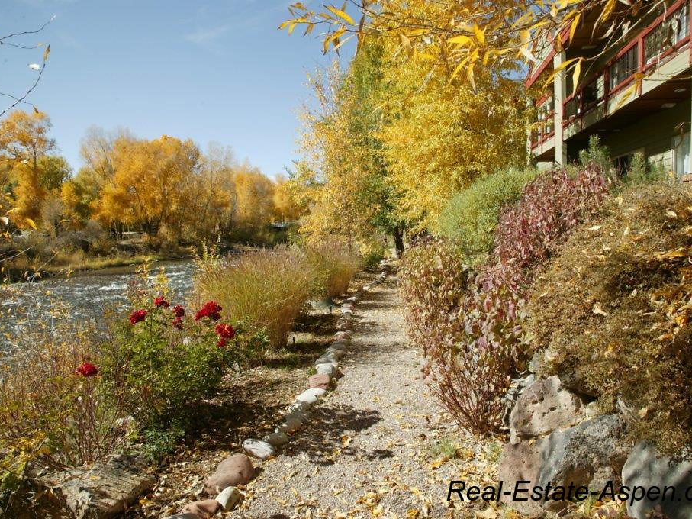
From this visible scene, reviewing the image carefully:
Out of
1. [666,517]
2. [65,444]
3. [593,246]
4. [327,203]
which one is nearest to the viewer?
[666,517]

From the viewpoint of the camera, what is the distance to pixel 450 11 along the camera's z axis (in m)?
2.30

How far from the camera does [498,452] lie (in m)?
3.07

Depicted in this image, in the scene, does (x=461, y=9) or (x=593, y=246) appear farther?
(x=593, y=246)

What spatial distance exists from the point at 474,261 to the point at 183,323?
4.10m

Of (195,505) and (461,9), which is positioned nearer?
(461,9)

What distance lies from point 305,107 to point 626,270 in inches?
508

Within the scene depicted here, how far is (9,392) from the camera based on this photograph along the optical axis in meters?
4.00

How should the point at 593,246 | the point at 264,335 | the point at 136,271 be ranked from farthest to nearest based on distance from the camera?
the point at 136,271 > the point at 264,335 > the point at 593,246

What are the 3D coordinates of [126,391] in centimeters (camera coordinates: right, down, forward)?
(-184, 111, 381)

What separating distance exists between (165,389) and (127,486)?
813 mm

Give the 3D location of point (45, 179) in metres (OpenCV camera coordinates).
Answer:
(-19.88, -5.27, 30.21)

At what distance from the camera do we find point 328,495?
2.96m

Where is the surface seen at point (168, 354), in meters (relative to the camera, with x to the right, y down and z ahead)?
(-1.51, 0.81, 3.87)

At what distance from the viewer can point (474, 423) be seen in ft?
11.0

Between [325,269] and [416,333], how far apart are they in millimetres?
4078

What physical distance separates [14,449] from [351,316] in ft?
20.5

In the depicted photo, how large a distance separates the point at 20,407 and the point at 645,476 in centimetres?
413

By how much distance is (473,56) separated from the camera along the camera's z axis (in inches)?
65.2

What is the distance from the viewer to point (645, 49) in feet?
24.9

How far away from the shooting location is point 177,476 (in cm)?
338

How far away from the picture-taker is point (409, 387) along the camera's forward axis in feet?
15.7

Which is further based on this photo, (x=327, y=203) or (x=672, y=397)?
(x=327, y=203)
